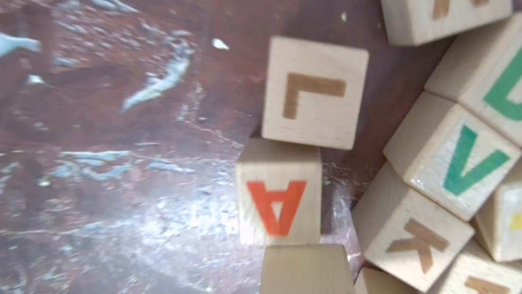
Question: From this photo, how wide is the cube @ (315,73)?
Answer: 3.0 centimeters

